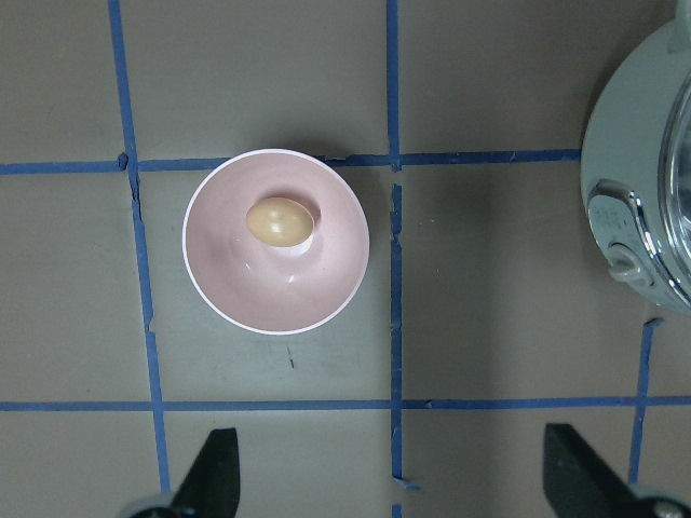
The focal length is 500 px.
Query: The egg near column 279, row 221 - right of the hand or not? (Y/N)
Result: N
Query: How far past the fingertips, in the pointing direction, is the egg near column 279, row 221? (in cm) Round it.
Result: approximately 27 cm
